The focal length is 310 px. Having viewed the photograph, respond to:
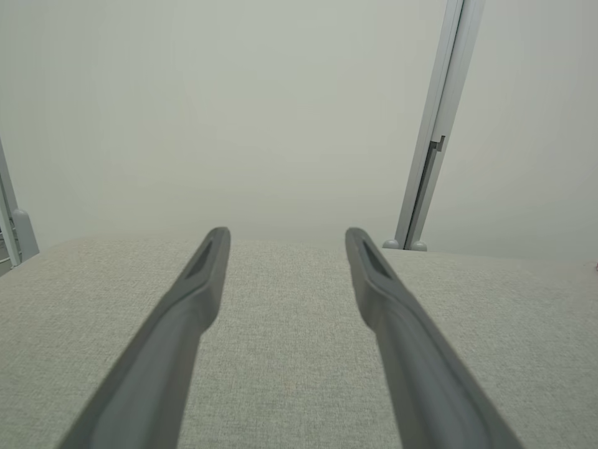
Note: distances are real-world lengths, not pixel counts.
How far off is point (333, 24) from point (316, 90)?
126mm

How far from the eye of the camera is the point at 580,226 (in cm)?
75.6

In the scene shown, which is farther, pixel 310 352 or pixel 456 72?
pixel 456 72

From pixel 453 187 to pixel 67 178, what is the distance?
0.944m

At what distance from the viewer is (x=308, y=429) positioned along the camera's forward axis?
0.212m

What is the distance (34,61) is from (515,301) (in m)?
0.978

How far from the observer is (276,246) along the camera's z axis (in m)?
0.454

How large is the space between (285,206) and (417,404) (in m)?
0.705

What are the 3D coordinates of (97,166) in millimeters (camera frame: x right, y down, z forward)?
(-489, -141, 728)

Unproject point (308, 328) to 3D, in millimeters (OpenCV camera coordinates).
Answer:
(8, 100, 296)

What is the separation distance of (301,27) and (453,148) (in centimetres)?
41.8

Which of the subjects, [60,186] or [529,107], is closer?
[529,107]

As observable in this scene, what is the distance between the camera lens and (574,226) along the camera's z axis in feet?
2.483

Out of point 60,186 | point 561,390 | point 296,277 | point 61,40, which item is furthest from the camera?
point 60,186

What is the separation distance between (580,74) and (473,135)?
0.775 ft

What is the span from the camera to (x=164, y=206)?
0.769m

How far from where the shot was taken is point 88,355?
0.255 meters

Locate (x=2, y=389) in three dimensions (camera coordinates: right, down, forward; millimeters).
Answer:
(-224, 125, 221)

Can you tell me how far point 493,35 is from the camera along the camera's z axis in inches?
23.08

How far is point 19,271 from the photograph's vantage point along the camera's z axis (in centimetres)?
38.0

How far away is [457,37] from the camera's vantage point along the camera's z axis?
1.955 ft

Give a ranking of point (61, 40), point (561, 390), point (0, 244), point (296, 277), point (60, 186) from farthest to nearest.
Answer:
1. point (0, 244)
2. point (60, 186)
3. point (61, 40)
4. point (296, 277)
5. point (561, 390)

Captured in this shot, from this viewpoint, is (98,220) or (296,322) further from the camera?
(98,220)
